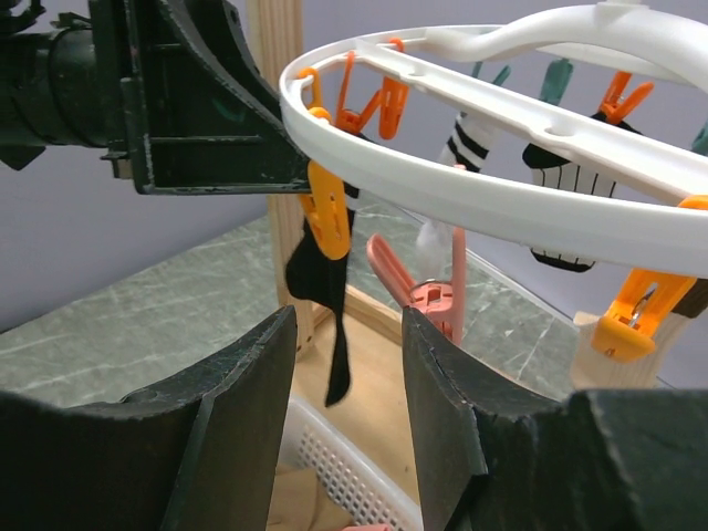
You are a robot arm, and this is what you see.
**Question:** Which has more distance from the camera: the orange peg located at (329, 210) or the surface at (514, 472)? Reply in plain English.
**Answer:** The orange peg located at (329, 210) is further.

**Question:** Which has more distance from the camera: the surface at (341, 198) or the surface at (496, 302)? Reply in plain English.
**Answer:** The surface at (496, 302) is further.

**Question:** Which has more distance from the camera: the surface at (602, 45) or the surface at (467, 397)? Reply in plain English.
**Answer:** The surface at (602, 45) is further.

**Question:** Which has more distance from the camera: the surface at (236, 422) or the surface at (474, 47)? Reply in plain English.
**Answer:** The surface at (474, 47) is further.

